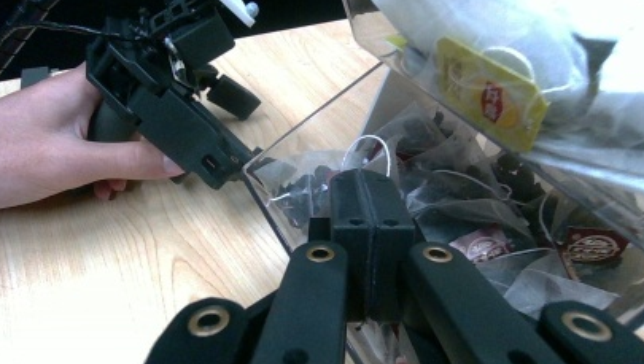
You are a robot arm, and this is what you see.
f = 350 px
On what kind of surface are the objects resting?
A light wood-grain tabletop.
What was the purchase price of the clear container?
The price of the clear container cannot be determined from the photo.
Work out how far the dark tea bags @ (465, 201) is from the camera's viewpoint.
128 mm.
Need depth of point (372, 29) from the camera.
122 mm.
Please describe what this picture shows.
A black gripper is positioned over a clear container of tea bags on a light wooden surface, while a hand at the left holds another black mechanical device and more bags with a yellow tag are visible at the upper right.
